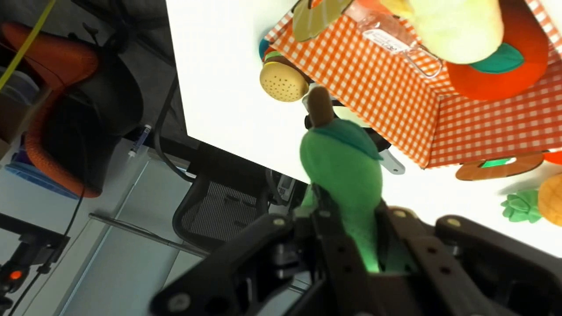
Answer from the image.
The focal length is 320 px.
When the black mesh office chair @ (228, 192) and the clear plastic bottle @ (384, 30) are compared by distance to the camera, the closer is the clear plastic bottle.
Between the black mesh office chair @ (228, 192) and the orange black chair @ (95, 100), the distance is 32 inches.
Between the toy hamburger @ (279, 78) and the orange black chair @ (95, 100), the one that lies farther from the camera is the orange black chair.
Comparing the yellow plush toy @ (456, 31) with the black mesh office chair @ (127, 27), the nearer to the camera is the yellow plush toy.
